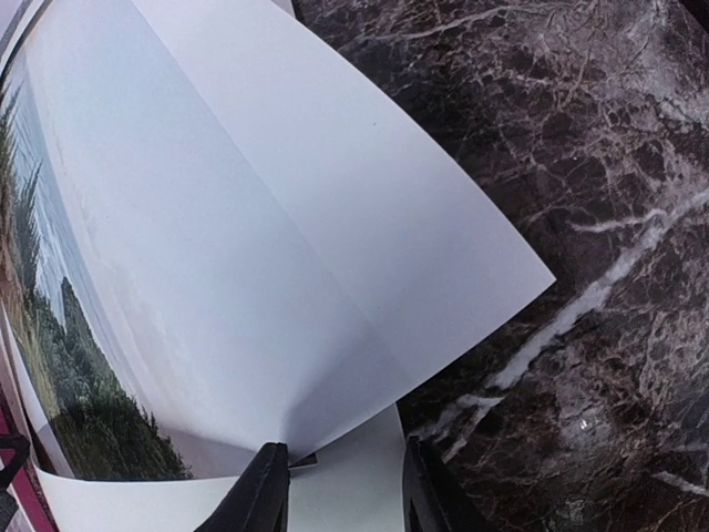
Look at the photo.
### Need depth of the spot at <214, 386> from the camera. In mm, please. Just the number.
114

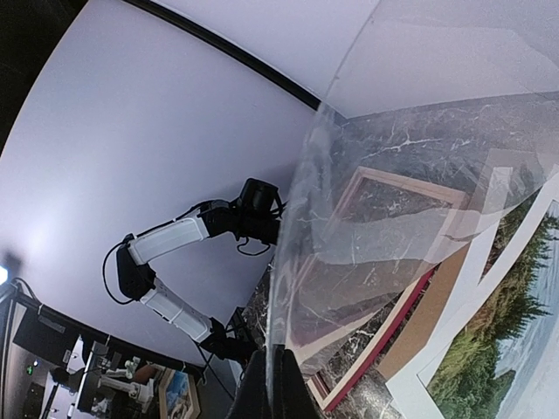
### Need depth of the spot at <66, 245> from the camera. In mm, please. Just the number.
765

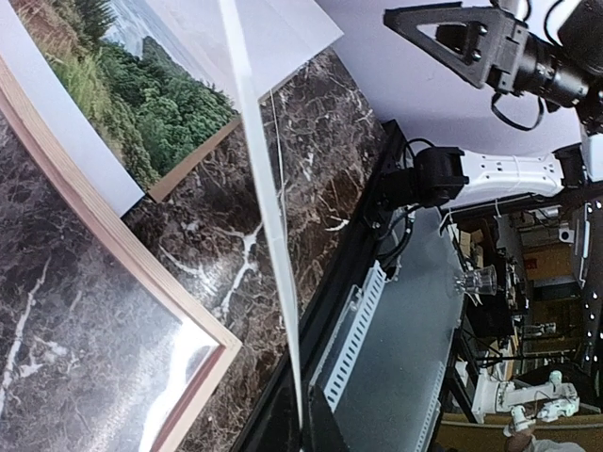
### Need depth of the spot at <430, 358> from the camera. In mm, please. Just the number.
617

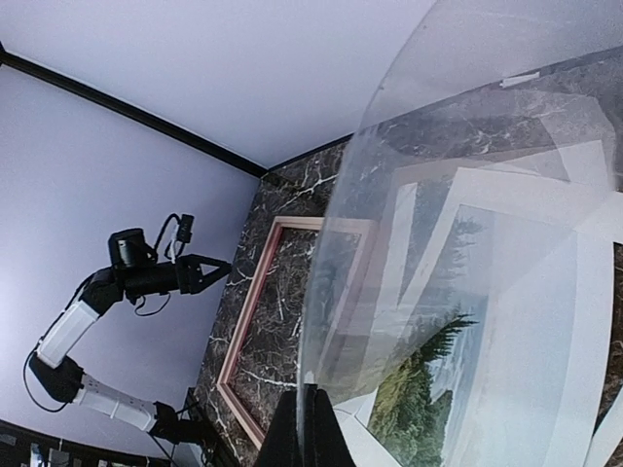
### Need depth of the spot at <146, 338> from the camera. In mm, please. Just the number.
855

